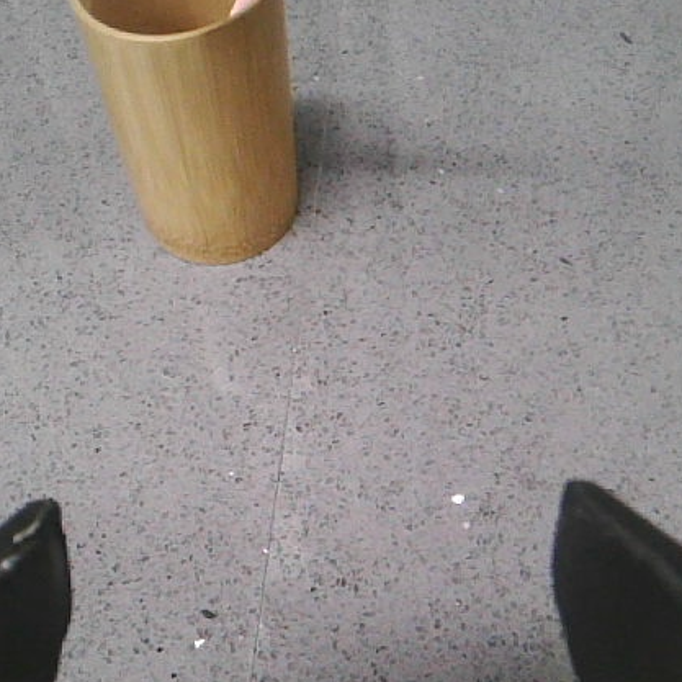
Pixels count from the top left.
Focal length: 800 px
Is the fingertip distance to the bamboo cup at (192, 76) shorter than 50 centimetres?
Yes.

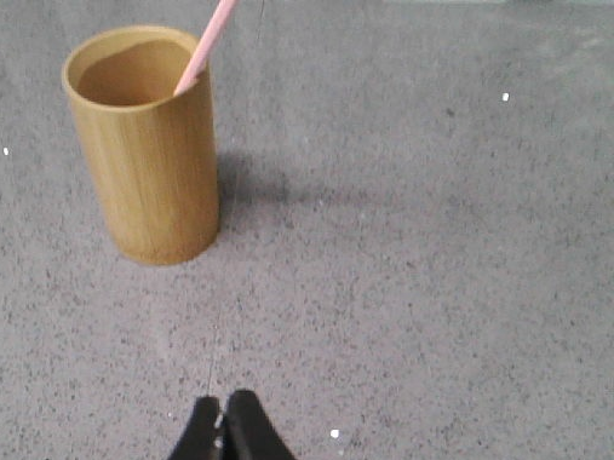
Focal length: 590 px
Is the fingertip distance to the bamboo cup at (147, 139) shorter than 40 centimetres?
Yes.

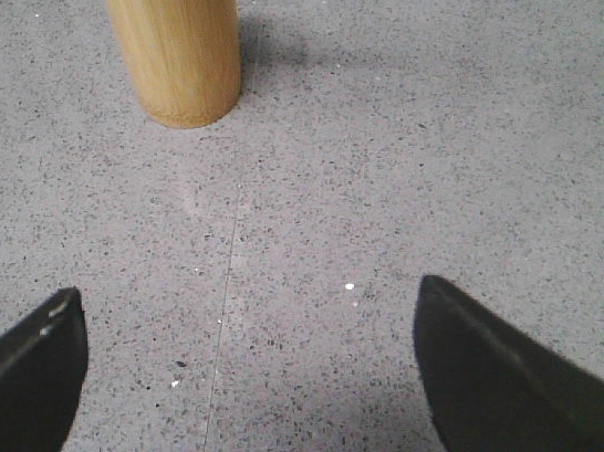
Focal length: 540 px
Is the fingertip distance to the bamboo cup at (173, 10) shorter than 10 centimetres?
No.

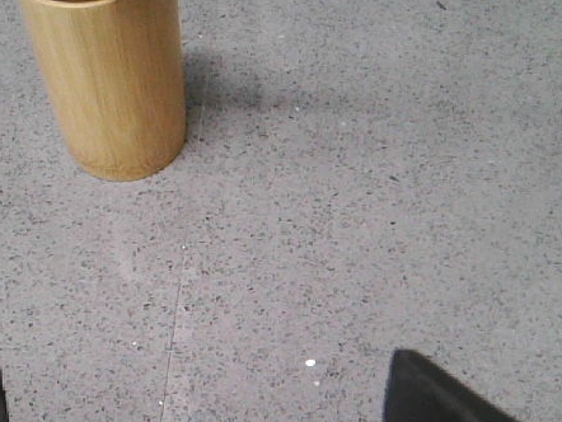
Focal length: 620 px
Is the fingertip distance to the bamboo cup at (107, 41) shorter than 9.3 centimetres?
No.

